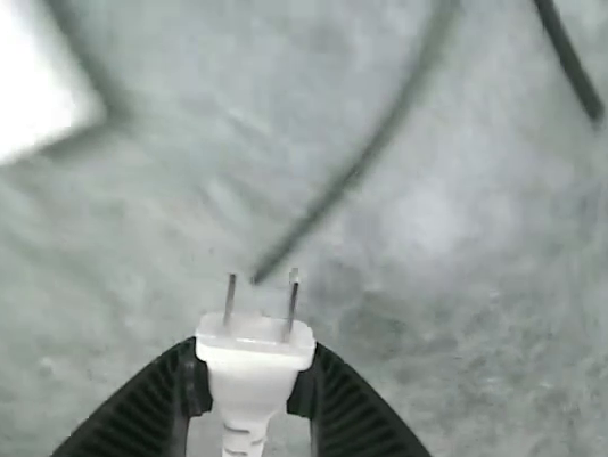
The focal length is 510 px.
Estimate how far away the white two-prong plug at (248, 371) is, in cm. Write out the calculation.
Real size ≈ 2.4 cm
Edges: (210, 381), (312, 356)
Size in the image = √((312 - 210)² + (381 - 356)²) = 105 px
Distance from the camera = focal length × real size / size in the image = 510 × 2.4 / 105 = 11.7 cm
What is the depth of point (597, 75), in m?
0.139
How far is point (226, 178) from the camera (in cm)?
15.0
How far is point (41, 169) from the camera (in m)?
0.149
